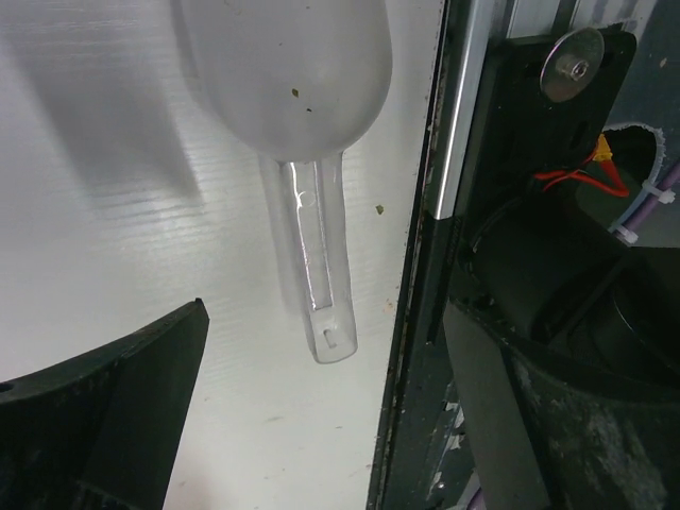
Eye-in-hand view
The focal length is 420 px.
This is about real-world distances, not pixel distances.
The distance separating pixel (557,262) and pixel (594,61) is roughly 9.0 cm.
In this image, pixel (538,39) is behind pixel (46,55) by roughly 4.3 cm.
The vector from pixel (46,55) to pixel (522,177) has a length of 20.2 cm.
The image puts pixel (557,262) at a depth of 18.2 cm.
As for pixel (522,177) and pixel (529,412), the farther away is pixel (522,177).
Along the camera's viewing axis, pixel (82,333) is 18.9 cm out.
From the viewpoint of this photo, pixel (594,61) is 18.1 cm away.
